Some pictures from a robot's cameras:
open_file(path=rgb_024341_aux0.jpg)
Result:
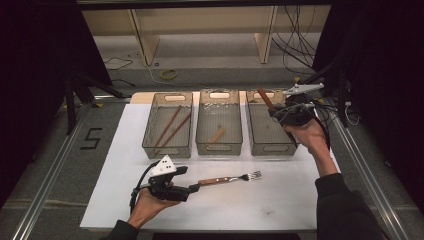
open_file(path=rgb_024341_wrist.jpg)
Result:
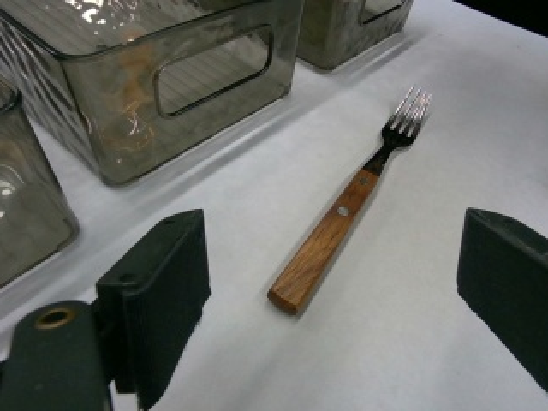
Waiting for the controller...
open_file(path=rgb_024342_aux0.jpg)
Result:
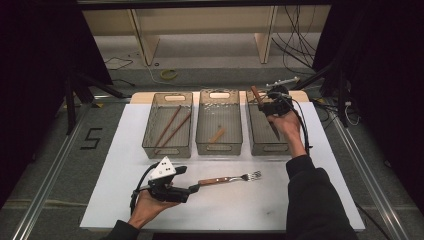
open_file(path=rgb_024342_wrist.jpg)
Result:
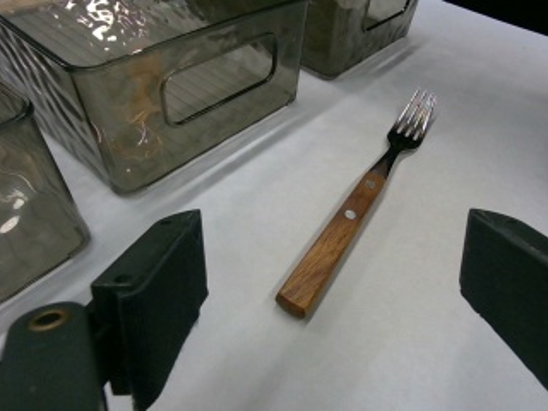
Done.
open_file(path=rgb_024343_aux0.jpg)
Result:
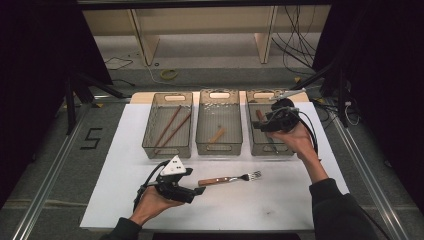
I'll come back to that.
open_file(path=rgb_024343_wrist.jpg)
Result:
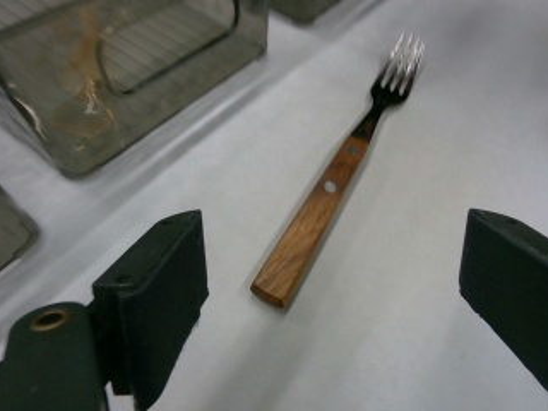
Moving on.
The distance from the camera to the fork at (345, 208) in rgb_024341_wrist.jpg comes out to 8 inches.
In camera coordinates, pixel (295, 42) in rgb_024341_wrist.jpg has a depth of 10 inches.
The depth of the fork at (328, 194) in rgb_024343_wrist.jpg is 7 inches.
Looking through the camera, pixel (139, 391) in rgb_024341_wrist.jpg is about 3 inches away.
